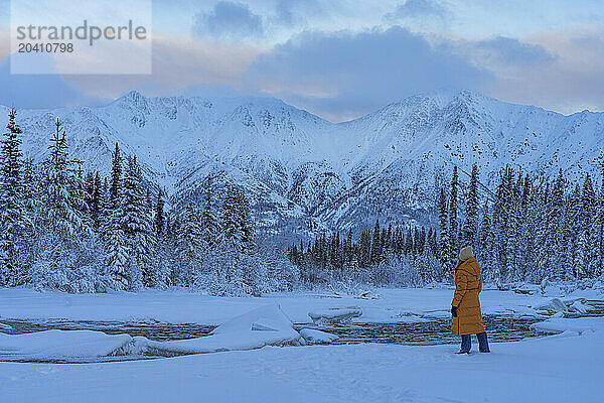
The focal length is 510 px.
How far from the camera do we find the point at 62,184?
35500mm

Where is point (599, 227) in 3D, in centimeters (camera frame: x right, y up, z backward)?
(3555, -307, -6088)

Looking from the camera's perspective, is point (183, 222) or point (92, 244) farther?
point (183, 222)

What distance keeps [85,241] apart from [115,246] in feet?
10.5

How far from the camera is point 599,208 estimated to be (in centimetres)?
6088

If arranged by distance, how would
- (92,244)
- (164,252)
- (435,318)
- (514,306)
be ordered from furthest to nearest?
(164,252) → (92,244) → (514,306) → (435,318)

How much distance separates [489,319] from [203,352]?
1652 centimetres

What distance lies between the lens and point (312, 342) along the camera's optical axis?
16500mm

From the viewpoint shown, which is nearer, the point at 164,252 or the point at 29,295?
the point at 29,295

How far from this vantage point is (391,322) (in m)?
23.7

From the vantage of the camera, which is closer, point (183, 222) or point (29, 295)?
point (29, 295)

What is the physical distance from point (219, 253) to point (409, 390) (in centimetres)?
4168

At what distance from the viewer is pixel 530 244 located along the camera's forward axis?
72938 mm

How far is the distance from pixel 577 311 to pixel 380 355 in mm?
21574

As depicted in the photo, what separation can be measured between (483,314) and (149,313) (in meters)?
17.5

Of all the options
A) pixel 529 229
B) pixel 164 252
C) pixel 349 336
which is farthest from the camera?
pixel 529 229

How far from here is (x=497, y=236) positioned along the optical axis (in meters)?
75.1

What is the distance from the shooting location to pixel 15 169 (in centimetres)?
3594

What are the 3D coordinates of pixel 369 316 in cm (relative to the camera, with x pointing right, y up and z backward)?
(348, -590, -2609)

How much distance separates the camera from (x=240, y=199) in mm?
52094

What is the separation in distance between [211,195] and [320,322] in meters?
32.8

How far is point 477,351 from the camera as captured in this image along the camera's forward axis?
11.6m

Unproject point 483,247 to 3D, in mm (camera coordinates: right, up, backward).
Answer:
(27109, -6834, -76000)
